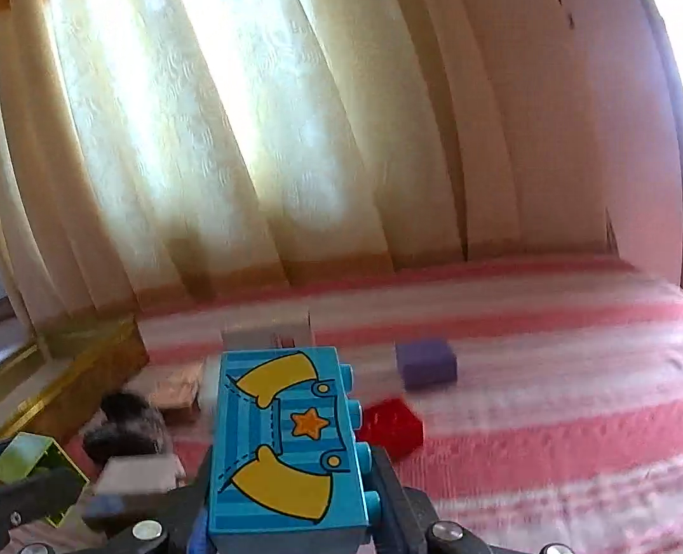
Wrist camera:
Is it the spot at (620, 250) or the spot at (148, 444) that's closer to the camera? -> That's the spot at (148, 444).
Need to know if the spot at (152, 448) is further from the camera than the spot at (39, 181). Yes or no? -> No.
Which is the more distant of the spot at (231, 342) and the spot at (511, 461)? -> the spot at (231, 342)
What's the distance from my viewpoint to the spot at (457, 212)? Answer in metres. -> It's about 0.529 m away.
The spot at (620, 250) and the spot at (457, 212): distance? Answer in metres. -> The distance is about 0.299 m.
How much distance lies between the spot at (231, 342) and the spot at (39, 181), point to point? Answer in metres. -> Straight line: 0.516 m.
